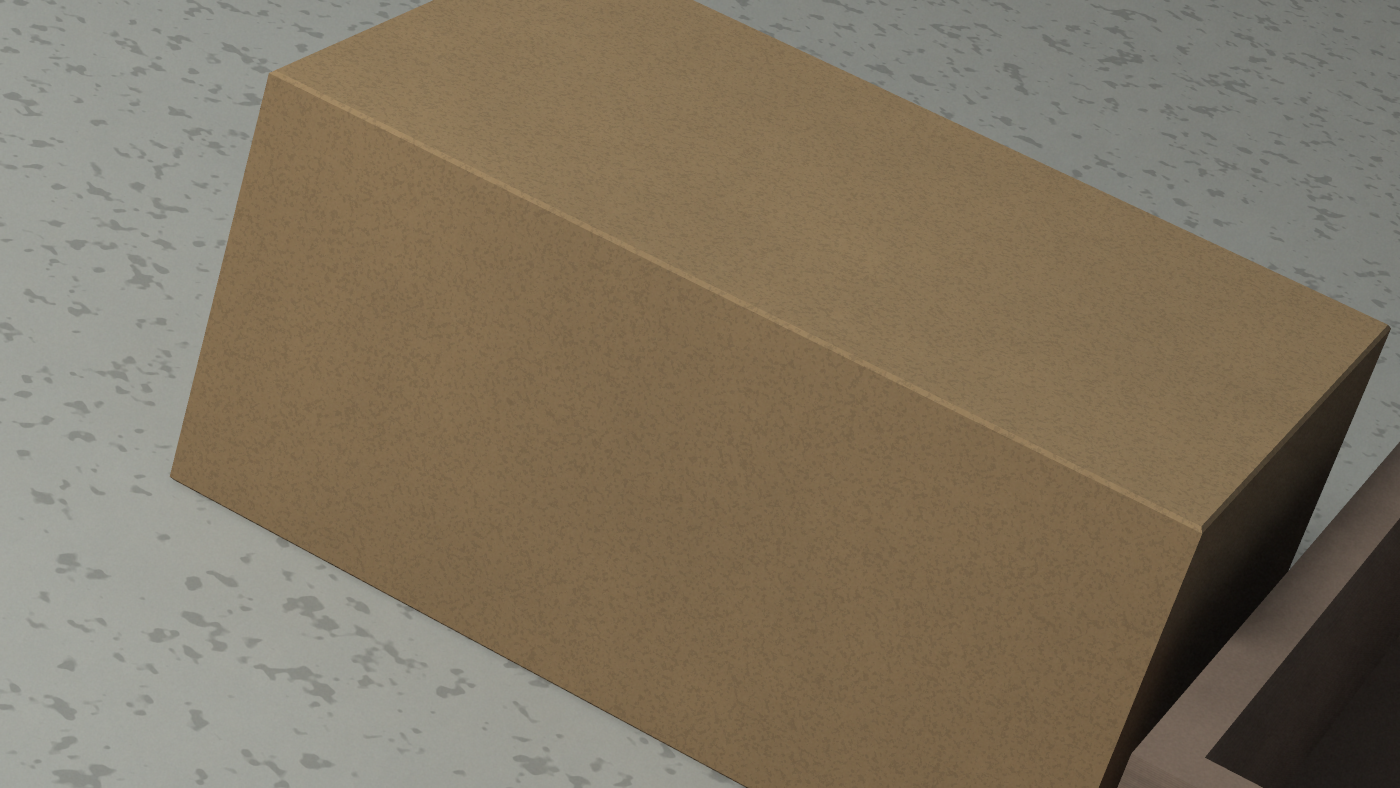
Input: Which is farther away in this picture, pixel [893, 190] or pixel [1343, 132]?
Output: pixel [1343, 132]
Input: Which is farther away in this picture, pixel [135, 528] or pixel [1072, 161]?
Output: pixel [1072, 161]
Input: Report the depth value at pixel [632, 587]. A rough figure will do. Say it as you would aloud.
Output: seventy-one centimetres
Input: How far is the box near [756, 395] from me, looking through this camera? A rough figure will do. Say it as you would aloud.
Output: sixty-eight centimetres
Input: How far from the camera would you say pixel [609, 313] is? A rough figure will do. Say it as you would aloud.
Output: sixty-nine centimetres
